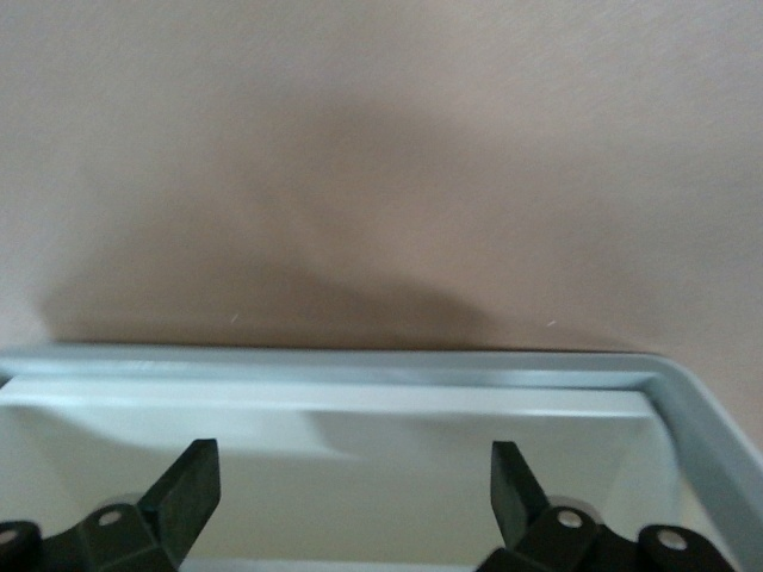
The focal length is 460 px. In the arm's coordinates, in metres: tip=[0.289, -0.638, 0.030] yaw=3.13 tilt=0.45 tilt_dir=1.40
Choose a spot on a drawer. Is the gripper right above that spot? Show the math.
Drawer: at (359, 381)
Spot straight below the gripper: (361, 430)
Offset right in the picture ≈ 0.000 m
Offset up in the picture ≈ 0.019 m
Picture right, in the arm's axes = (cos(yaw), sin(yaw)) = (cos(3.13), sin(3.13)) = (-1.000, 0.012)
Picture up, in the arm's axes = (-sin(yaw), cos(yaw)) = (-0.012, -1.000)
Move = offset right * picture right + offset up * picture up = 0.000 * (-1.000, 0.012) + 0.019 * (-0.012, -1.000) = (0.000, -0.019) m
Target = tip + move = (0.289, -0.638) + (0.000, -0.019) = (0.289, -0.657) m
Length of the move = sqrt(0.000^2 + (-0.019)^2) = 0.019 m
Lined up (within 0.02 m)? 0.019 < 0.02, so yes
